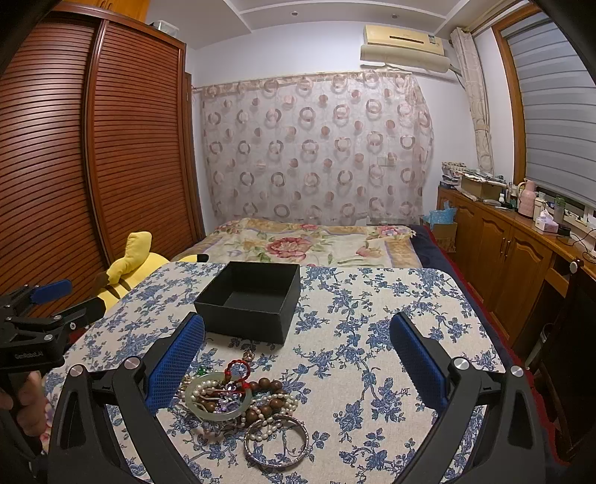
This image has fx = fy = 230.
**Estimate depth: the point at column 194, row 212. I need it in millimeters.**
It's 1478 millimeters away.

**Depth check: which is nearer the camera, the point at column 269, row 371 or the point at column 367, row 251?**
The point at column 269, row 371 is closer.

**From this vantage point, how far off is the point at column 133, row 177, in millimeters?**
Roughly 869 millimeters.

**Who is nearer to the camera, the point at column 155, row 137 or the point at column 260, row 113?**
Looks like the point at column 155, row 137.

**How far into the scene is the point at column 286, row 148, counting from the camera, in millimeters?**
Estimated at 2051 millimeters.

**If you stretched a string from the point at column 367, row 251 straight to the point at column 155, row 137, how long would it be, in millimeters?**
Estimated: 1333 millimeters.

